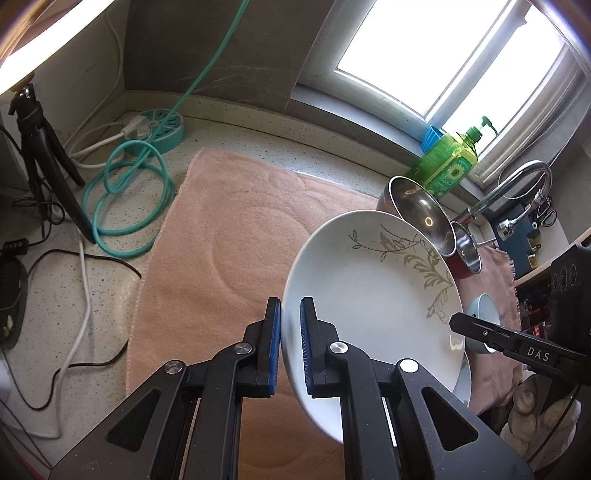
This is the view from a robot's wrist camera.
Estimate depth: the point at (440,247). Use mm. That's 281 mm.
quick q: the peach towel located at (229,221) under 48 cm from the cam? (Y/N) Y
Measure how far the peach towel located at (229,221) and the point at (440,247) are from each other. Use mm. Just about 283 mm.
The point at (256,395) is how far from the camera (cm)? Close to 6.2 cm.
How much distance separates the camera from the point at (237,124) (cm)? It's about 36.9 cm away.
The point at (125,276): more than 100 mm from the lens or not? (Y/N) Y
